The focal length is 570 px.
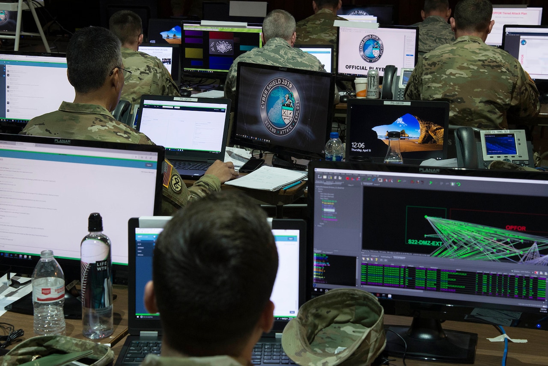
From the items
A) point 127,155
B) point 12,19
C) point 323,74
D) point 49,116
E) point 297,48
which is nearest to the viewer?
point 127,155

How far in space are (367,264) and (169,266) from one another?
78cm

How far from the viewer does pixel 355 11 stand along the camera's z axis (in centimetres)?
786

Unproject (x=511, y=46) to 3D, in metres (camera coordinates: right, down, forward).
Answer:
(2.04, -1.17, 4.86)

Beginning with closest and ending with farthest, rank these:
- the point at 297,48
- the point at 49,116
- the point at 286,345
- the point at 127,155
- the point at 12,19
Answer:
1. the point at 286,345
2. the point at 127,155
3. the point at 49,116
4. the point at 297,48
5. the point at 12,19

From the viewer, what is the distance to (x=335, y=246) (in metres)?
1.37

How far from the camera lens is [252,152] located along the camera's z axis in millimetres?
3285

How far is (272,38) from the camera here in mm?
4117

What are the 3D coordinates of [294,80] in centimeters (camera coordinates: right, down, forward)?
(10, -51, 284)

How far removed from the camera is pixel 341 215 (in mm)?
1355

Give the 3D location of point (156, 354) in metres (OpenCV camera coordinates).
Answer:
(-0.27, 0.39, 1.31)

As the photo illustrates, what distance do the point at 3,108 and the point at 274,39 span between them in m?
1.87

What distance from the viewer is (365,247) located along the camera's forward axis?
1.36 metres

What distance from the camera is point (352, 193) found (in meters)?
1.35

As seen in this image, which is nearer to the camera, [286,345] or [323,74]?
[286,345]

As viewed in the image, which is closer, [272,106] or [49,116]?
[49,116]

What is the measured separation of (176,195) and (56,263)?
39 cm

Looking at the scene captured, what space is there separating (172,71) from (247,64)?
2.43m

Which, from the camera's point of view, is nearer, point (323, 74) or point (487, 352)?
point (487, 352)

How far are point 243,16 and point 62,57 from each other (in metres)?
4.95

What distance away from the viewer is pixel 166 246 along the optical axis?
68 centimetres

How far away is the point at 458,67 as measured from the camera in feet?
11.2

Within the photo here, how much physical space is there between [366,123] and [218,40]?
284 centimetres
